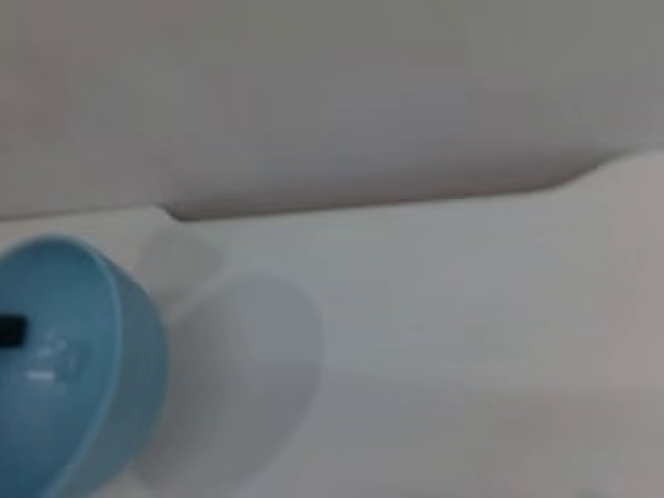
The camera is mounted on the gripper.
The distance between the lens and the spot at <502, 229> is 15 inches.
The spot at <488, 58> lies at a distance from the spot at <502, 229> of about 4 inches.
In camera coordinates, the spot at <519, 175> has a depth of 16 inches.
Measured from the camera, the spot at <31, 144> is 21 inches away.
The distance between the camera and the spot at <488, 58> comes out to 13 inches.
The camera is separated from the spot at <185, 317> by 18 inches.
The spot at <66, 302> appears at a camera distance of 16 inches.
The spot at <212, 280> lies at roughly 19 inches from the camera.
